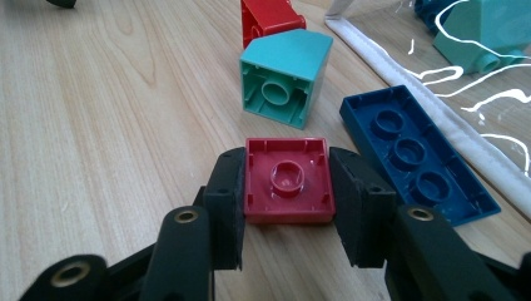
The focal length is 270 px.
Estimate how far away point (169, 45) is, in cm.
16.0
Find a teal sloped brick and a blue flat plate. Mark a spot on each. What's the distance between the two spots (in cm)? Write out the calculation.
Teal sloped brick: at (287, 75), depth ≈ 11.3 cm
Blue flat plate: at (416, 161), depth ≈ 10.9 cm
Difference across the image ≈ 6.3 cm
Depth difference = 11.3 − 10.9 = 0.4 cm
Total distance = √(difference across the image² + depth difference²) = √(6.3² + 0.4²) = 6.3 cm
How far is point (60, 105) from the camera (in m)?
0.135
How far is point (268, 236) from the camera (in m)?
0.103
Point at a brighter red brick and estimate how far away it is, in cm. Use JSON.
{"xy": [269, 19], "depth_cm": 12.3}
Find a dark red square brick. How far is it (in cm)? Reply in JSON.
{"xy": [287, 182], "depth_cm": 8.8}
